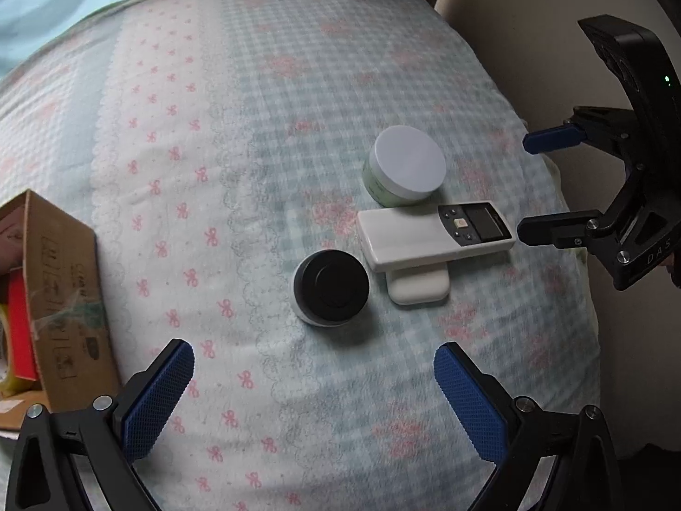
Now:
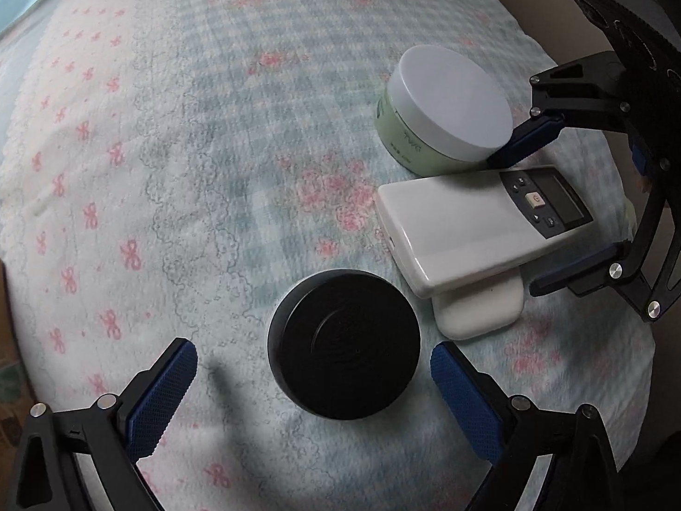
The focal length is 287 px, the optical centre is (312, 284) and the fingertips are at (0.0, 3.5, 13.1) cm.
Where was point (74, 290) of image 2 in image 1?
[164, 255]
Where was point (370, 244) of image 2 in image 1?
[351, 244]
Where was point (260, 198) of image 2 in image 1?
[291, 213]
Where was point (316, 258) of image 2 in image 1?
[320, 248]
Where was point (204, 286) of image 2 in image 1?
[256, 258]
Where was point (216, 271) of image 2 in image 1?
[264, 250]
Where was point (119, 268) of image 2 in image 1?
[202, 244]
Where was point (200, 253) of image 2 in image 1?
[256, 240]
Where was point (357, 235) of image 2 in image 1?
[344, 238]
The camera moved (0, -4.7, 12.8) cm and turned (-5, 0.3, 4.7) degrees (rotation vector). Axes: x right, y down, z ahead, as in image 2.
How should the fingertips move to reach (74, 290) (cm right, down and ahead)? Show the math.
In image 1: (164, 255)
Lens distortion: too large to triangulate
Estimated depth ≈ 13.5 cm
Right of the camera ≈ -15.2 cm
Down from the camera ≈ 0.4 cm
From the fingertips = (right, down, depth) - fingertips = (-15.2, 0.4, 13.5) - (0.0, 3.5, 13.1) = (-15.2, -3.1, 0.4) cm
Would the fingertips close on that exact spot? no
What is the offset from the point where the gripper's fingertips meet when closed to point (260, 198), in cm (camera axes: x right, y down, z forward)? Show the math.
In image 1: (291, 213)
Lens distortion: small
Without the rotation = (291, 213) rotated by (5, -0.3, -4.7) degrees = (282, 188)
Disparity in x = 282 - 260 = 22 px
Pixels from centre = 282 - 312 = -30 px
Depth = (focal length * move right - pixels from centre * move ahead) / disparity = (287 * 0 - (-30) * 12.8) / 22 = (0 - (-384)) / 22 = 384 / 22 = 17.5 cm
Right of the camera ≈ -3.3 cm
Down from the camera ≈ -5.4 cm
From the fingertips = (right, down, depth) - fingertips = (-3.3, -5.4, 17.5) - (0.0, 3.5, 13.1) = (-3.3, -8.9, 4.4) cm
Would the fingertips close on that exact spot? no
